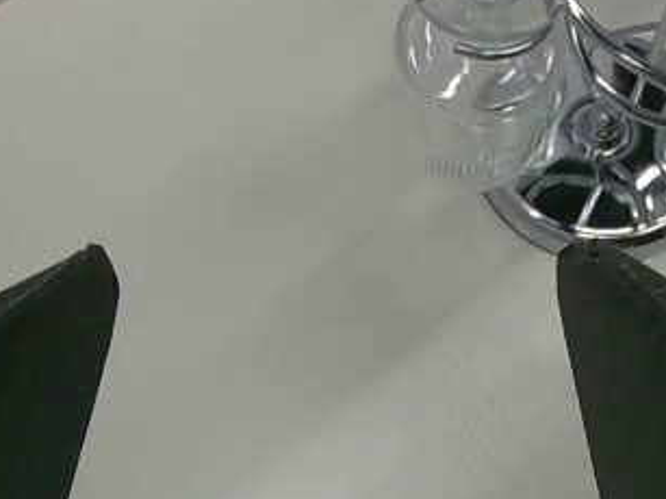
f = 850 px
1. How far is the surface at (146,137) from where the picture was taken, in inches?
Approximately 21.5 inches.
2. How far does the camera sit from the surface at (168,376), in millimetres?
Approximately 493 millimetres.
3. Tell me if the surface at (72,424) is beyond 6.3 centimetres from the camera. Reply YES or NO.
YES.
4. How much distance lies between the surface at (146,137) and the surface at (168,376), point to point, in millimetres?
Approximately 154 millimetres.
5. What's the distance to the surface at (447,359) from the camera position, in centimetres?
Approximately 47.9 centimetres.
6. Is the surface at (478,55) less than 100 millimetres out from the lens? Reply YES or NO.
NO.
